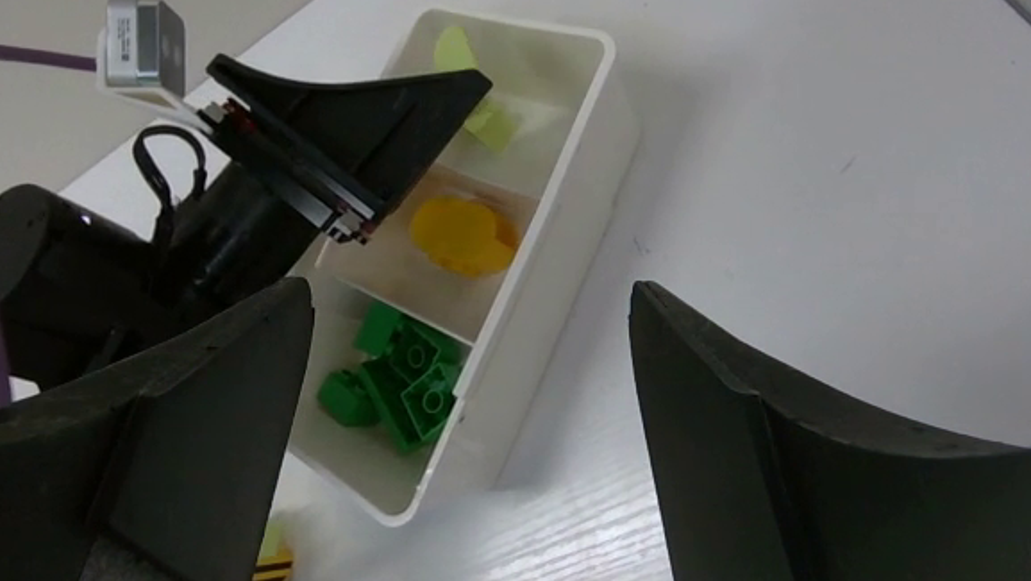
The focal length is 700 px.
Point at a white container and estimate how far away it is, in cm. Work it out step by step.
Position in the image: (563, 163)
Edges: (361, 503), (542, 23)
Size in the image = sqrt((542 - 361)^2 + (503 - 23)^2) = 513 px
Actual size: about 26.8 cm
Depth = focal length * actual size / size in the image = 700 * 26.8 / 513 = 36.6 cm
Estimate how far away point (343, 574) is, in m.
0.434
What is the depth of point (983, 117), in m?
0.358
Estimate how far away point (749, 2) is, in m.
0.438
